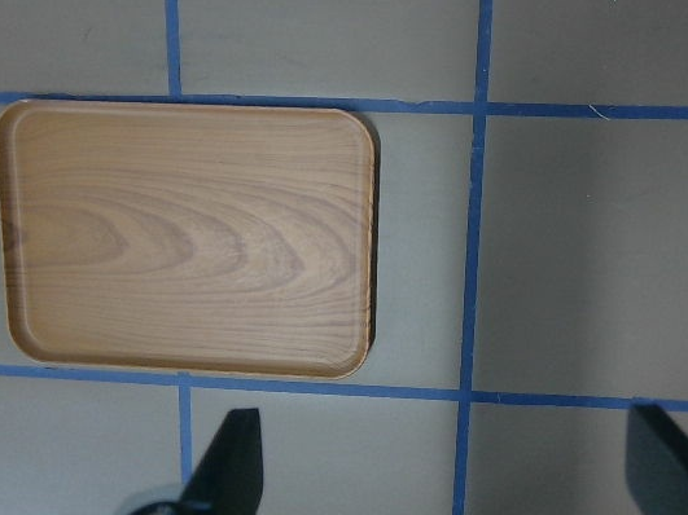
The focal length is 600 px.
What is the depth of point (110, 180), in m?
0.490
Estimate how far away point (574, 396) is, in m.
0.499
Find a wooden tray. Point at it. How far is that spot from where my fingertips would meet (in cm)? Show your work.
Where the fingertips would meet: at (440, 421), depth ~ 16.0 cm
Wooden tray: at (180, 236), depth ~ 49.4 cm
Forward = object depth - fingertip depth = 49.4 - 16.0 = 33.4 cm
Right of the fingertips ~ -18.9 cm
Down from the fingertips ~ -3.1 cm
Straight-line distance = sqrt(forward**2 + right**2 + down**2) = sqrt(33.4**2 + (-18.9)**2 + (-3.1)**2) = 38.5 cm
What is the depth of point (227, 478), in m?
0.119
